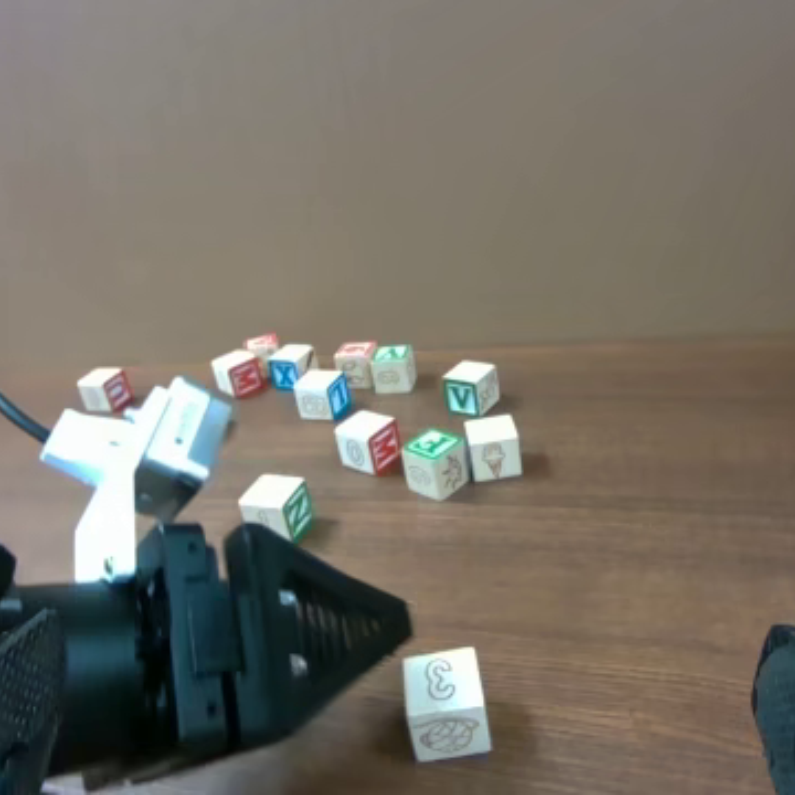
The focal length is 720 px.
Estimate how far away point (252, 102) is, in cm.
58.8
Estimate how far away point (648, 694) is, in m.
0.293
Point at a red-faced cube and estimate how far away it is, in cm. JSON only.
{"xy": [237, 365], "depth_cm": 61.6}
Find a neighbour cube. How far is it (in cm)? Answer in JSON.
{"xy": [396, 361], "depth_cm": 57.1}
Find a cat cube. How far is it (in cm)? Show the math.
Pixel: (433, 453)
Opposite edges: (430, 429), (440, 499)
Size in the image = sqrt((440 - 430)^2 + (499 - 429)^2) = 71 px
True size: about 4.3 cm
Depth = focal length * true size / size in the image = 720 * 4.3 / 71 = 43.6 cm
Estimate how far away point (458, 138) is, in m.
0.562
